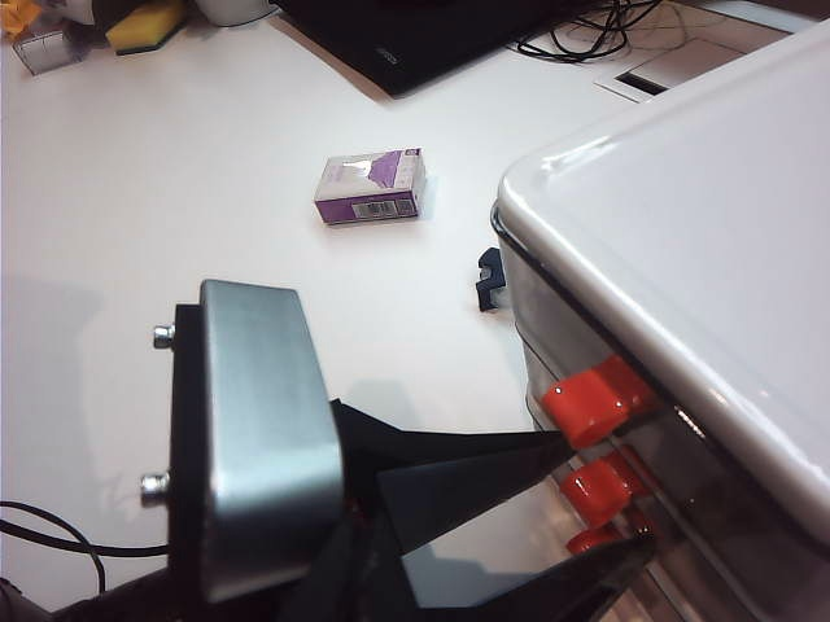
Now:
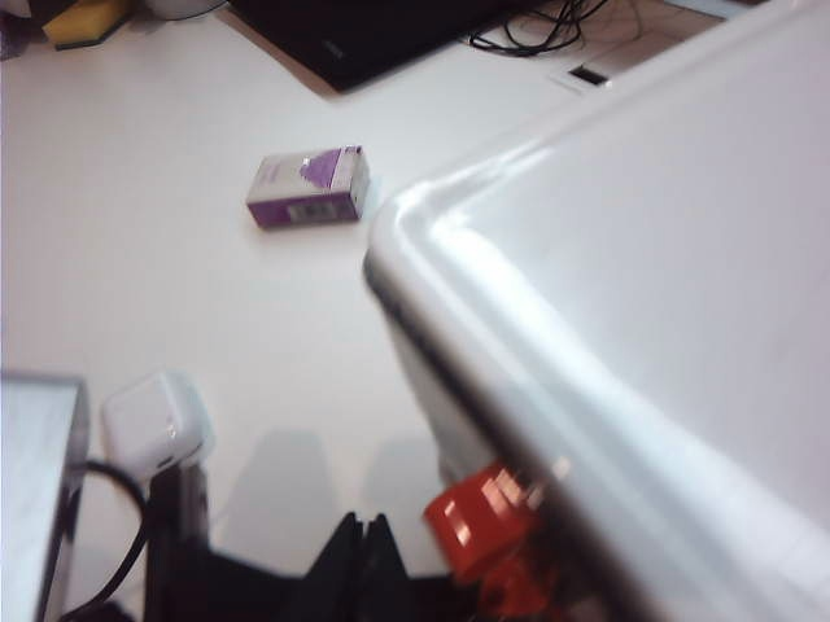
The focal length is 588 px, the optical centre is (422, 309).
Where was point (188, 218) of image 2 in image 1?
[257, 215]
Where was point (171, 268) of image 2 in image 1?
[245, 261]
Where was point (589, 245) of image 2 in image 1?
[681, 233]
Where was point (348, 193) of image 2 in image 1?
[409, 192]
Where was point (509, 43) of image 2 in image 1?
[555, 49]
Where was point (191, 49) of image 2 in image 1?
[247, 55]
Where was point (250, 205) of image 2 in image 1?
[318, 202]
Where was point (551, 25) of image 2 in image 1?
[597, 32]
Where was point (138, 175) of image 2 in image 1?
[206, 175]
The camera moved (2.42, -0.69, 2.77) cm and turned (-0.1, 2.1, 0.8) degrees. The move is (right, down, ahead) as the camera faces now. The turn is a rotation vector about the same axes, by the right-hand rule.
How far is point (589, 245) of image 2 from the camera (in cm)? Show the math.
In image 1: (681, 233)
Lens distortion: small
With the camera's turn undone = (681, 233) rotated by (0.1, -2.1, -0.8) degrees = (655, 230)
Parallax in x = 655 - 589 = 66 px
Pixels from centre = 655 - 422 = 233 px
Depth = (focal length * move right - pixels from centre * move ahead) / parallax = (588 * 2.42 - 233 * 2.77) / 66 = (1422.96 - 645.41) / 66 = 777.55 / 66 = 11.8 cm
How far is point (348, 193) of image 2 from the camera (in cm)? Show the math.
In image 1: (409, 192)
Lens distortion: small
With the camera's turn undone = (409, 192) rotated by (0.1, -2.1, -0.8) degrees = (386, 191)
Parallax in x = 386 - 348 = 38 px
Pixels from centre = 386 - 422 = -36 px
Depth = (focal length * move right - pixels from centre * move ahead) / parallax = (588 * 2.42 - (-36) * 2.77) / 38 = (1422.96 - (-99.72)) / 38 = 1522.68 / 38 = 40.1 cm
